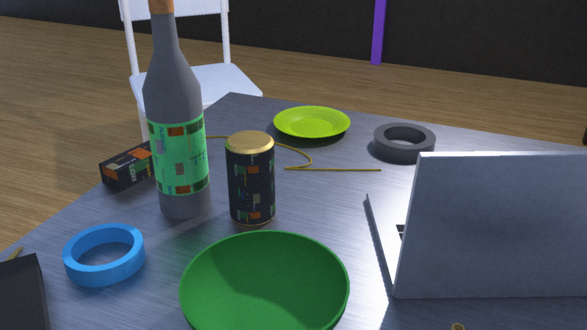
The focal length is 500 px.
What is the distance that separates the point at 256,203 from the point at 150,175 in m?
0.236

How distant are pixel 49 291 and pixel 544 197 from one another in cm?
55.7

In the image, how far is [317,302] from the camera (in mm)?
560

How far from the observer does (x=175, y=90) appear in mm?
628

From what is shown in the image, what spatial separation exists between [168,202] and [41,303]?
22.1 centimetres

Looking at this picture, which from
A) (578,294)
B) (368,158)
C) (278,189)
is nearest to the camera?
(578,294)

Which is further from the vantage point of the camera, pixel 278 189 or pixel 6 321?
pixel 278 189

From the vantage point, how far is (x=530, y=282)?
0.565m

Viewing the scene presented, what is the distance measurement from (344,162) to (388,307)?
1.113 ft

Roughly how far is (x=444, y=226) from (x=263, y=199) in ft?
0.858

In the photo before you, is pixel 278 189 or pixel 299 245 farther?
pixel 278 189

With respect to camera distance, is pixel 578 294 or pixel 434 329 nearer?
pixel 434 329

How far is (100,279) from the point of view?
23.30 inches

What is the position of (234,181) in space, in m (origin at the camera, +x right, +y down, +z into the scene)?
(-0.079, 0.022, 0.669)

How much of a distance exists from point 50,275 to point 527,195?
0.553m

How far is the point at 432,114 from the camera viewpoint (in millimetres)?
2805

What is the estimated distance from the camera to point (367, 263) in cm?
63.4

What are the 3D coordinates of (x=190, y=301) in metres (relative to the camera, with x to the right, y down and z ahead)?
(-0.110, 0.146, 0.533)

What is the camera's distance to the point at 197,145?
677 mm

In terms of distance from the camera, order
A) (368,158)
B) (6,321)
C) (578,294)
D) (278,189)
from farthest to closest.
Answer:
(368,158) → (278,189) → (578,294) → (6,321)

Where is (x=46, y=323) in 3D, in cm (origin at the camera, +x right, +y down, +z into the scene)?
(-25.4, 16.3, 51.3)

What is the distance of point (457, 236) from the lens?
51.7 centimetres

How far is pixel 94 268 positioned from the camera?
58.9 cm
